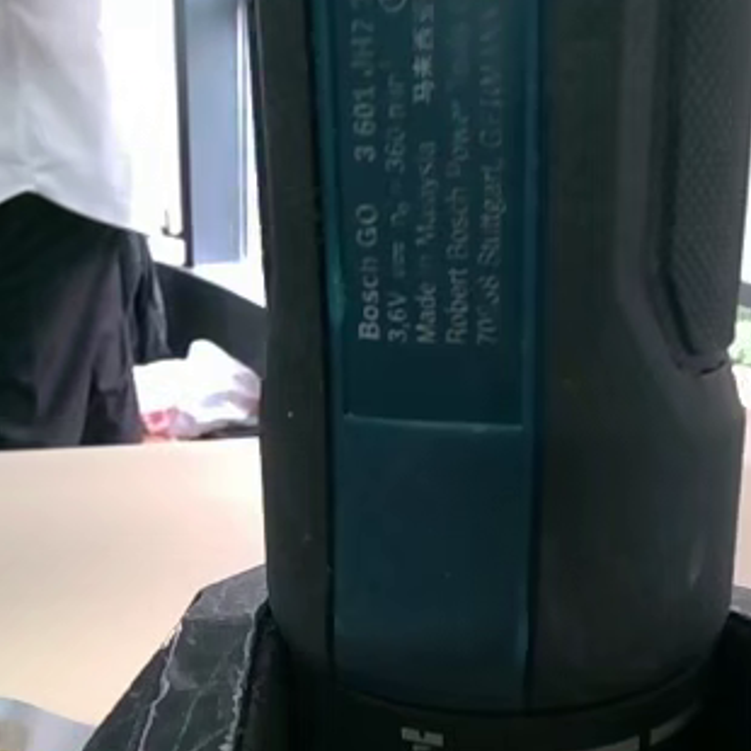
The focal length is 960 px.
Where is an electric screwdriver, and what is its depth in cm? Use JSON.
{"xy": [509, 98], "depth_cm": 5.8}
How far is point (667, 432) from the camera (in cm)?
6.4
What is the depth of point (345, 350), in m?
0.064
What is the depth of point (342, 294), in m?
0.063
